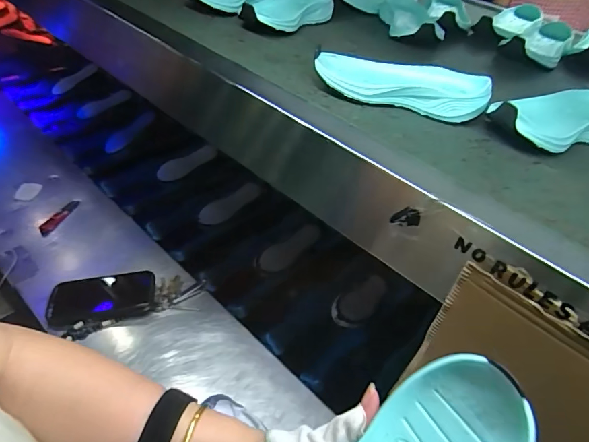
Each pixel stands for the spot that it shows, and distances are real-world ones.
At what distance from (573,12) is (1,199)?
5.056ft

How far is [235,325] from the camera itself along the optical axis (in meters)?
0.685

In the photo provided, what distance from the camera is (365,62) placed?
1.593ft

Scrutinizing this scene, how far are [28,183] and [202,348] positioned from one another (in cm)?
56.0

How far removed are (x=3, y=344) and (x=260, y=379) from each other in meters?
0.411

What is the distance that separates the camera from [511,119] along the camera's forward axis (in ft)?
1.277

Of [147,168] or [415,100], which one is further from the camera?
[147,168]

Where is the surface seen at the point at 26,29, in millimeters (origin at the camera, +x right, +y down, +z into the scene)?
(-1055, -751, 1583)

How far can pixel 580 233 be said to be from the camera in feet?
1.047

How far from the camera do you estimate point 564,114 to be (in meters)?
0.449

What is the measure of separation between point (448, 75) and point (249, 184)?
1.942 ft

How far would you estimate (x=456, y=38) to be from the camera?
64.9 cm

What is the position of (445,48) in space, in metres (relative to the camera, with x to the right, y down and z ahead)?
(0.235, -0.268, 0.627)

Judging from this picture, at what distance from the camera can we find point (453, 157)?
0.380 m

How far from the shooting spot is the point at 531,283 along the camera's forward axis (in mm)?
296

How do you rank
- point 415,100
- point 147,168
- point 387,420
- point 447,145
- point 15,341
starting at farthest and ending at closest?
point 147,168
point 415,100
point 447,145
point 15,341
point 387,420

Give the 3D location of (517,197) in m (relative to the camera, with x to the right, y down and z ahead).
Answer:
(0.192, -0.020, 0.347)

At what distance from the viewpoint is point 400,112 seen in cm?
44.0

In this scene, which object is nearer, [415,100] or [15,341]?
[15,341]

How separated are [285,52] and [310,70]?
69mm

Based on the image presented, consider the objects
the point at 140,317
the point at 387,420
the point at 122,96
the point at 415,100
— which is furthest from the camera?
the point at 122,96

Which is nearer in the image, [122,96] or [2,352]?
[2,352]

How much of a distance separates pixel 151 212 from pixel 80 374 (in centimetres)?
66.3
